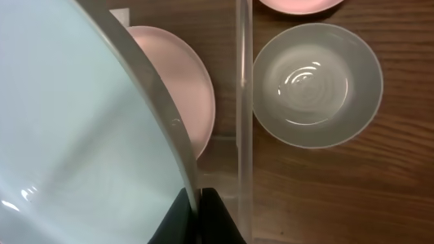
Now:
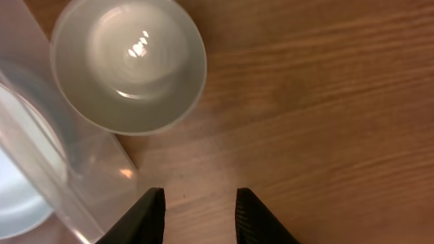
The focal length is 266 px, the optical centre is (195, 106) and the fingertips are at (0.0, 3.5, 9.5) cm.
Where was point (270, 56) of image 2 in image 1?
[427, 133]
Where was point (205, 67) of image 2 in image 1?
[367, 122]
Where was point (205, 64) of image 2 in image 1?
[368, 119]
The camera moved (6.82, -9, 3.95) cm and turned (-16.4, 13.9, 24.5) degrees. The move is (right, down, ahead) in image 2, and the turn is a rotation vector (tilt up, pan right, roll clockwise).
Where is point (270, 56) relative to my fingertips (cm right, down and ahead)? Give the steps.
Same point in image 1: (427, 133)
Lens distortion: small
Without the rotation = (427, 133) rotated by (16.4, -13.9, -24.5) degrees = (319, -17)
Disparity in y = -17 − 56 = -73 px
Pixels from centre = -17 − 106 = -123 px
Depth = (focal length × move down − pixels from centre × move ahead) ÷ disparity = (266 × (-9) − (-123) × 3.95) ÷ (-73) = (-2394 − (-485.85)) ÷ (-73) = -1908.15 ÷ (-73) = 26.1 cm
Right of the camera = (x − centre x) × depth ÷ focal length = (270 − 195) × 26.1 ÷ 266 = 7.4 cm
Down from the camera = (y − centre y) × depth ÷ focal length = (56 − 106) × 26.1 ÷ 266 = -4.9 cm
From the fingertips = (right, down, depth) − fingertips = (7.4, -4.9, 26.1) − (0.0, 3.5, 9.5) = (7.4, -8.4, 16.6) cm
Between the fingers? no
